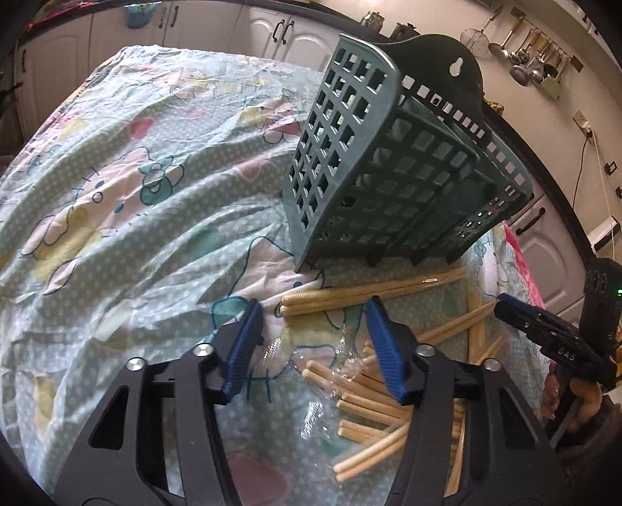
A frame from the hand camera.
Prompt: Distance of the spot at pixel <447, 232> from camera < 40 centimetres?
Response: yes

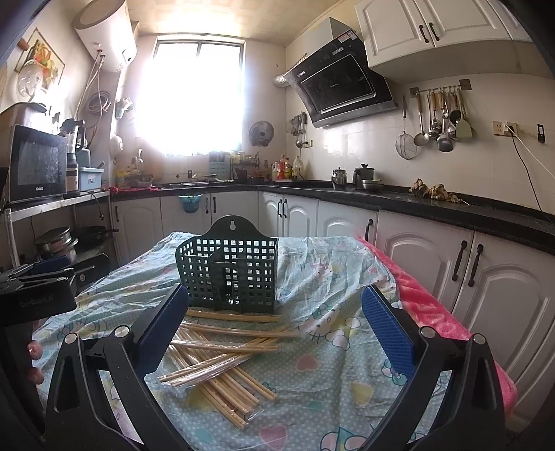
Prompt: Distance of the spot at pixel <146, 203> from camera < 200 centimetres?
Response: yes

